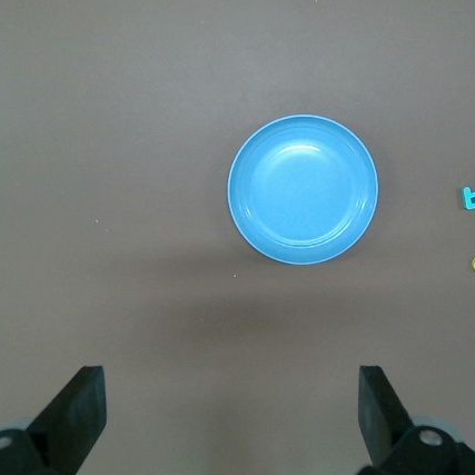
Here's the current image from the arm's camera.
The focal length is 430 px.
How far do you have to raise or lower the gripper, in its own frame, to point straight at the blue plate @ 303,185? up: 6.3 cm
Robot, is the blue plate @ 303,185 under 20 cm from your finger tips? no
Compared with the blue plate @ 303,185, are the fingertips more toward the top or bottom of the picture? bottom
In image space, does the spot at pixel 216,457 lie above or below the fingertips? below
